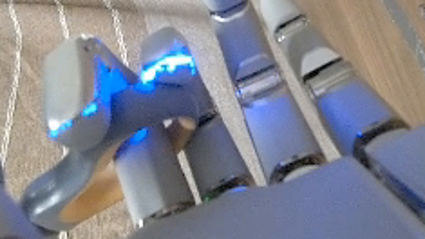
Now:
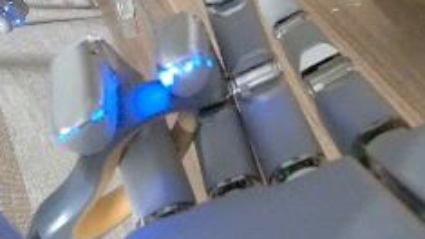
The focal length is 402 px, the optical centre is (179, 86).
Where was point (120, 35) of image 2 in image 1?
out of view
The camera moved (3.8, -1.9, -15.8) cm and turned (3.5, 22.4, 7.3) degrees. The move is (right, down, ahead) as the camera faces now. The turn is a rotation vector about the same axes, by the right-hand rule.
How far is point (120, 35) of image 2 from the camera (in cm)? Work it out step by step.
Same point in image 1: out of view, so can't triangulate
Depth: about 85.5 cm
